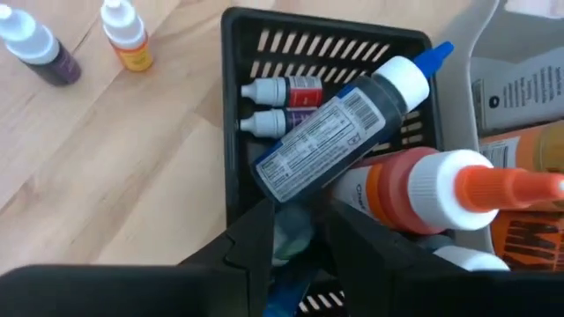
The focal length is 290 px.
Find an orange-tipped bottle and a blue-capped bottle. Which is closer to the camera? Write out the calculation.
Orange-tipped bottle: at (427, 190), depth ≈ 9.1 cm
Blue-capped bottle: at (357, 120), depth ≈ 13.3 cm
Compare the depths: 9.1 < 13.3
Answer: orange-tipped bottle
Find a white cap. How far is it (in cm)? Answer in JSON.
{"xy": [32, 43], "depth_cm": 11.9}
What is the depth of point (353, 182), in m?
0.13
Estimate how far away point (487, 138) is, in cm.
17.4
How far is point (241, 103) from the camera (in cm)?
17.1
